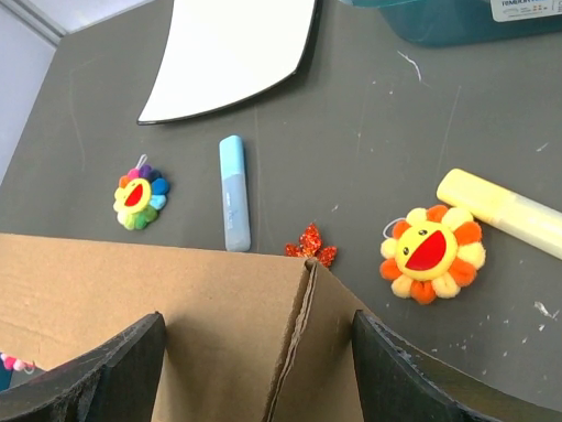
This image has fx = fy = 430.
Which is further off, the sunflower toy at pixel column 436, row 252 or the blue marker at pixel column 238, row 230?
the blue marker
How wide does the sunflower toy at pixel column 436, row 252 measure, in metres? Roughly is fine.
0.06 m
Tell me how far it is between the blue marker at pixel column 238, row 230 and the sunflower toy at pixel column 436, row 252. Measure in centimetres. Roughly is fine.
17 cm
